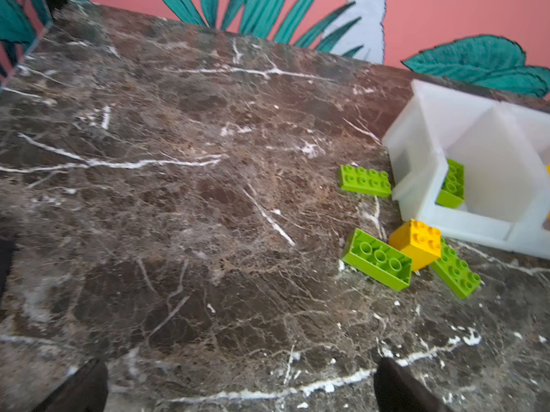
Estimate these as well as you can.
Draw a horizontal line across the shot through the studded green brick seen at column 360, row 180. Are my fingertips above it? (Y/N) N
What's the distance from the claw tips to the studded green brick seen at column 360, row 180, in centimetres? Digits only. 30.6
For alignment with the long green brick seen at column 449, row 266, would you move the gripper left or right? right
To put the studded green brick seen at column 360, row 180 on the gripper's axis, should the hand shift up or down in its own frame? down
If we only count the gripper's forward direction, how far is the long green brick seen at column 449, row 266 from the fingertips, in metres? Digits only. 0.184
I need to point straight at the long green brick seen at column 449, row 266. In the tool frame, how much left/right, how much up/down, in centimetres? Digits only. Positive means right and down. [23.9, 9.6]
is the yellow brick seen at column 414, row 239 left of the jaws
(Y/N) N
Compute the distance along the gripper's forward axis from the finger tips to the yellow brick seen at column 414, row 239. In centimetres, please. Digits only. 17.3
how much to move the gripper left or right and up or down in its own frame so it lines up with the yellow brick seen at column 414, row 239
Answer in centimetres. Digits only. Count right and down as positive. [18.1, 5.6]
